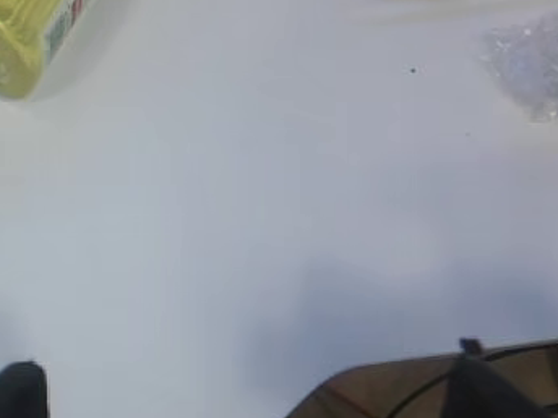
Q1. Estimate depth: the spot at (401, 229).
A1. Approximately 366 millimeters

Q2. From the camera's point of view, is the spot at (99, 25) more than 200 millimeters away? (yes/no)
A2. Yes

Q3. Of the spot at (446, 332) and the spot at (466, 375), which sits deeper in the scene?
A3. The spot at (446, 332)

